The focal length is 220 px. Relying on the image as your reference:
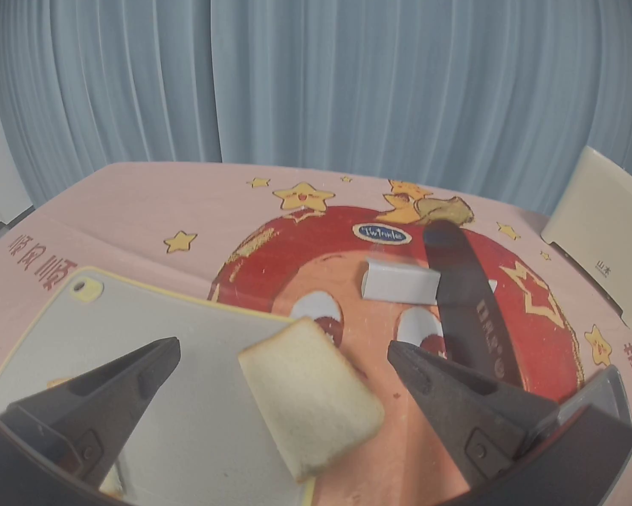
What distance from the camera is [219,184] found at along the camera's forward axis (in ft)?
1.020

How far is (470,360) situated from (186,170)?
0.460m

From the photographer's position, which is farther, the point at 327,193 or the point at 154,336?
the point at 327,193

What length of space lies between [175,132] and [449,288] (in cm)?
110.4

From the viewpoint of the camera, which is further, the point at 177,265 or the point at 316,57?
the point at 316,57

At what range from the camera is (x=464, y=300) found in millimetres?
128

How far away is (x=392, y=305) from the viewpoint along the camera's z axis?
0.576 ft

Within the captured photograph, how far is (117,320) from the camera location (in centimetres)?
13.0

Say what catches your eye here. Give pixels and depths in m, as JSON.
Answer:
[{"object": "small white block", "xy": [398, 282], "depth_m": 0.171}, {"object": "dark blade", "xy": [464, 298], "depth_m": 0.127}]

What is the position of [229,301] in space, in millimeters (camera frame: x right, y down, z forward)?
(-66, 39, 163)

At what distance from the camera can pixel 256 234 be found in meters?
0.228

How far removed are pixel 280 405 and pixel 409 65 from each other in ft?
2.971

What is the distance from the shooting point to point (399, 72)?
0.587 m

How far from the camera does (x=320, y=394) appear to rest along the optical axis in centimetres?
11.2

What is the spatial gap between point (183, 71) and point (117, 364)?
1.022m

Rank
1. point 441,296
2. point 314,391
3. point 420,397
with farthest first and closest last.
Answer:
point 441,296 > point 314,391 > point 420,397

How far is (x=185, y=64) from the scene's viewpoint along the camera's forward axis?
22.64 inches

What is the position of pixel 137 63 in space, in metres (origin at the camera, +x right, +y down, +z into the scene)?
(-0.767, -0.839, 0.569)
